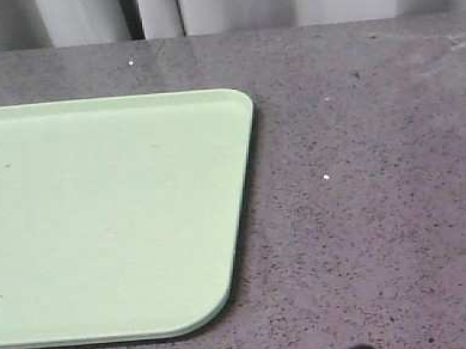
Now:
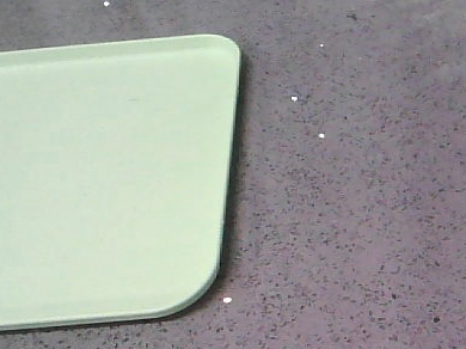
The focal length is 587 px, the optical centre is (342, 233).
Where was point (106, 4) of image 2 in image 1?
[131, 63]
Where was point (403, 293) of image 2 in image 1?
[400, 316]
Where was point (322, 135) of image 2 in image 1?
[326, 177]
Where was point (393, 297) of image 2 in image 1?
[391, 319]
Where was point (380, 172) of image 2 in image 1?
[380, 209]
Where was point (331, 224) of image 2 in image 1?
[334, 254]
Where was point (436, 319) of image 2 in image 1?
[431, 340]
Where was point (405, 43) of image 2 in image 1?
[403, 97]
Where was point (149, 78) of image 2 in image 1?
[169, 127]
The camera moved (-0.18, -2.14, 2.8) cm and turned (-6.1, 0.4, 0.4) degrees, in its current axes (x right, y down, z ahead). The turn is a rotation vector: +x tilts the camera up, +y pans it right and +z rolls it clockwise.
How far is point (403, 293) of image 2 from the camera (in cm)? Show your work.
Match in image 1: (400, 316)
Lens distortion: small
Corrected for the turn = (400, 316) rotated by (6.1, -0.4, -0.4) degrees = (396, 253)
Disparity in y = 253 - 293 = -40 px
Pixels from centre = 253 - 233 = 20 px
Depth = (focal length × move down - pixels from centre × move ahead) / disparity = (587 × (-2.14) - 20 × 2.8) / (-40) = (-1256.18 - 56) / (-40) = -1312.18 / (-40) = 32.8 cm
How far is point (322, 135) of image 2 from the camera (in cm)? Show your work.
Match in image 1: (326, 177)
Lens distortion: small
Corrected for the turn = (326, 177) rotated by (6.1, -0.4, -0.4) degrees = (321, 113)
Disparity in y = 113 - 135 = -22 px
Pixels from centre = 113 - 233 = -120 px
Depth = (focal length × move down - pixels from centre × move ahead) / disparity = (587 × (-2.14) - (-120) × 2.8) / (-22) = (-1256.18 - (-336)) / (-22) = -920.18 / (-22) = 41.8 cm
